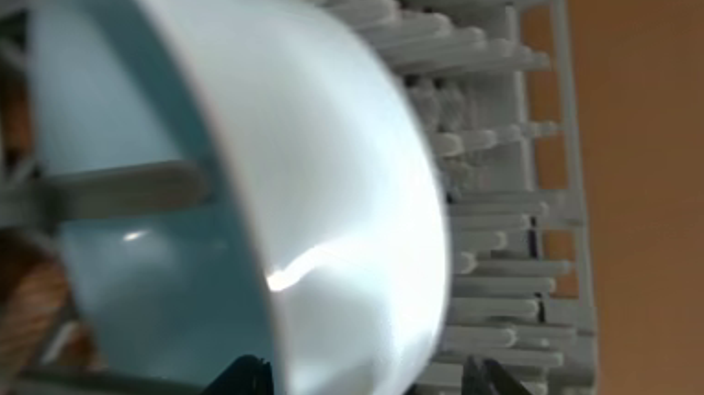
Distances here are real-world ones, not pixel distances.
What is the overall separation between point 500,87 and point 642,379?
0.943 ft

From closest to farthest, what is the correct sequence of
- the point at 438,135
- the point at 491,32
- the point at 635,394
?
1. the point at 438,135
2. the point at 491,32
3. the point at 635,394

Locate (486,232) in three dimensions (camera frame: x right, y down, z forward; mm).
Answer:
(113, 29, 498)

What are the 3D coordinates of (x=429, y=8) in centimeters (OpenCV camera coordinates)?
(5.7, -13.9, 43.0)

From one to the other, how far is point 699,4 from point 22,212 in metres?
0.513

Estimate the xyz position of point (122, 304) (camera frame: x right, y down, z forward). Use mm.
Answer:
(-66, 31, 175)

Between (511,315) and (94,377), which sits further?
(511,315)

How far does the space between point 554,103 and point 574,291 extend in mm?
161

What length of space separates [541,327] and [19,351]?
0.422 metres

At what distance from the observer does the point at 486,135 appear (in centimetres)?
46.9

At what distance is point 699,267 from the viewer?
494 mm

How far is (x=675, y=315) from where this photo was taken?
1.663 ft

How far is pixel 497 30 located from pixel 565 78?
2.70 inches

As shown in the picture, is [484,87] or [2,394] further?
[484,87]

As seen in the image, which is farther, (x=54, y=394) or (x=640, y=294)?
(x=640, y=294)

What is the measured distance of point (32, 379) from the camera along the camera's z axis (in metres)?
0.171

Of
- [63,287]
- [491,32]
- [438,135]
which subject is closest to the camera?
[63,287]

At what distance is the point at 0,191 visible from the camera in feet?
0.529

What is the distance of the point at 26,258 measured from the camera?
0.606 ft

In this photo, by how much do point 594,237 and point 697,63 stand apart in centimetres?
16.9

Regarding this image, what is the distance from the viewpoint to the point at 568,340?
0.508 m

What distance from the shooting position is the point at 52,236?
0.584 ft

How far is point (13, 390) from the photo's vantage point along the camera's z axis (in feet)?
0.562
